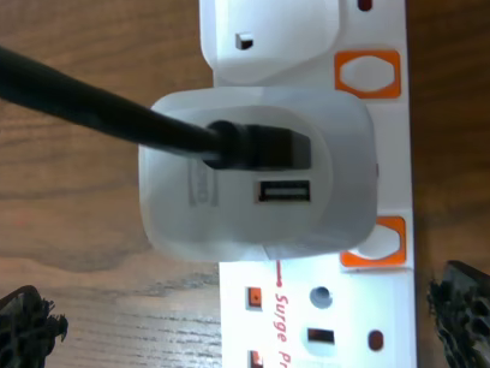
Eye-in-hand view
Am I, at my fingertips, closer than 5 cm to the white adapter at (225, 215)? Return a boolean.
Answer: true
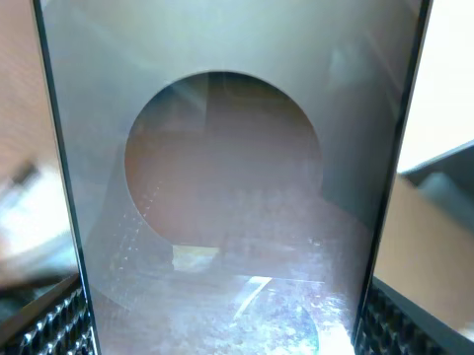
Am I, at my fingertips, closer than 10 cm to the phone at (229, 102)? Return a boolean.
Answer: true
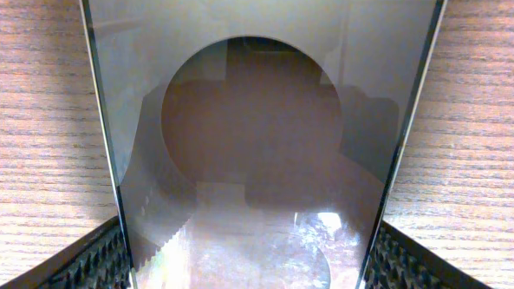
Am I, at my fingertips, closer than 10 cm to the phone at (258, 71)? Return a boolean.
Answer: true
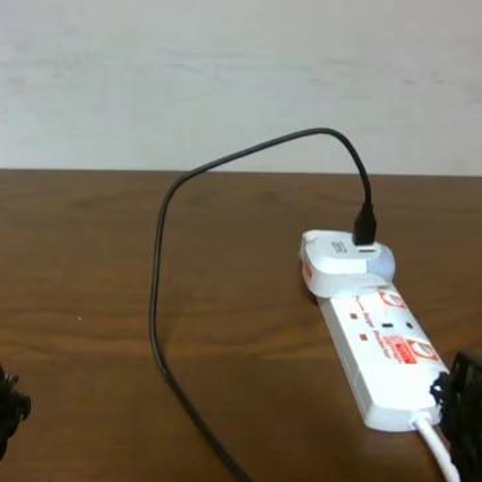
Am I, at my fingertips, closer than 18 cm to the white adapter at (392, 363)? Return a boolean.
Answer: false
